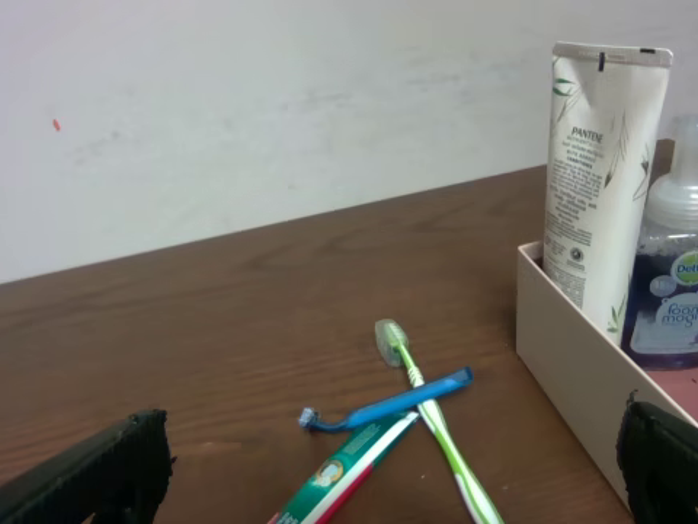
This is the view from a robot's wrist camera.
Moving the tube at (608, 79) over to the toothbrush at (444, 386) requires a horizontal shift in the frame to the left.
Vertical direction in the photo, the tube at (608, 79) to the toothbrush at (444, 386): down.
